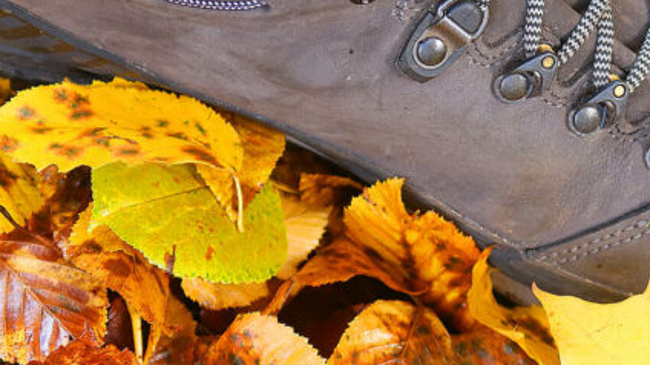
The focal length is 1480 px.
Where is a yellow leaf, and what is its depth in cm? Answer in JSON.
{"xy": [109, 129], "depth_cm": 33.9}
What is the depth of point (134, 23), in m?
0.338
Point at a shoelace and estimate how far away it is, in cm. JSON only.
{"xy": [586, 25], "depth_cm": 35.1}
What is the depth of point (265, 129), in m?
0.366
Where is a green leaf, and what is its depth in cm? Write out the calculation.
Location: (189, 223)
Opposite edges: (94, 189), (285, 255)
Apparent size = sqrt((285 - 94)^2 + (255 - 189)^2) = 202 px
Real size ≈ 4.7 cm
Distance = focal length * real size / apparent size = 1480 * 4.7 / 202 = 34.4 cm
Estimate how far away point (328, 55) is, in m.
0.337
